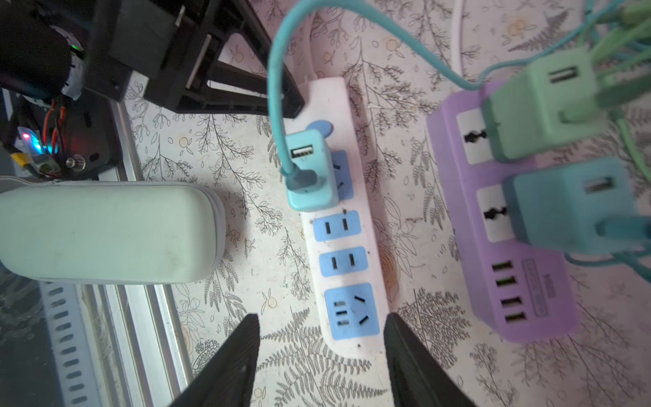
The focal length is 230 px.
Question: Toward which side of the frame must the white power strip at <335, 98> be moved to get to the purple power strip at <458, 176>? Say left or right.
Answer: right

Question: In this photo, is the mint-green charger on the left or the right side of the gripper?
Answer: right

Question: Image-space vertical direction needed to move the mint-green charger onto the purple power strip at <458, 176>: up or down?
Answer: down

Question: camera-relative depth of the mint-green charger versus the white power strip at <335, 98>: farther or closer?
Answer: closer

